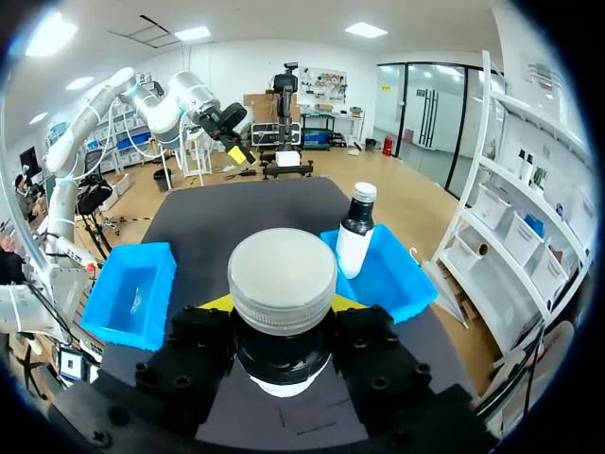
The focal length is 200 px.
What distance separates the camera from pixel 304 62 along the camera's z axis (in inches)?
128.34

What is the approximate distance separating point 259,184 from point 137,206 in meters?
2.228

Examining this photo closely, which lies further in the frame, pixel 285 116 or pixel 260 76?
pixel 260 76

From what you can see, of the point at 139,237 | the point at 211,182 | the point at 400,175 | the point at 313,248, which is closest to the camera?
the point at 313,248

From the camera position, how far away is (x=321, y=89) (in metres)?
3.679

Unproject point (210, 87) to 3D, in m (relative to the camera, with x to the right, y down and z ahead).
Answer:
(-1.669, -2.753, 3.190)

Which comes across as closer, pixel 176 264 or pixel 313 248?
pixel 313 248

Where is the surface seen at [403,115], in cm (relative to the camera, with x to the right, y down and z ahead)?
(233.7, -221.3, 329.3)

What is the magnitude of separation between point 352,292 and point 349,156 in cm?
368.0

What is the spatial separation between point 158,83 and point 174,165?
1899mm

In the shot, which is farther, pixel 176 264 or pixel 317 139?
pixel 317 139

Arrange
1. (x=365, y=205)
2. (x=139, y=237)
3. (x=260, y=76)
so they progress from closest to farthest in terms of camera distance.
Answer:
1. (x=365, y=205)
2. (x=139, y=237)
3. (x=260, y=76)

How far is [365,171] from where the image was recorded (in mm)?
2977

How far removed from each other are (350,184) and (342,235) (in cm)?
237.1

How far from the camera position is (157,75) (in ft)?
8.717

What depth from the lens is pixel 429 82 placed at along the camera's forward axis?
2.349 metres

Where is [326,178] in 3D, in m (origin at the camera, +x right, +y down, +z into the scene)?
(0.149, -0.184, 0.833)

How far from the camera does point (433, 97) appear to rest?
7.922 ft

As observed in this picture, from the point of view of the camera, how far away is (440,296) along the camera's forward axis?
1.093m

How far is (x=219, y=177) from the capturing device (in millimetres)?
2699

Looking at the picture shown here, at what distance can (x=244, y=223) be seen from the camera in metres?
0.561

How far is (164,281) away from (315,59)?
4683 millimetres

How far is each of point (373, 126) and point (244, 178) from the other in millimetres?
3628
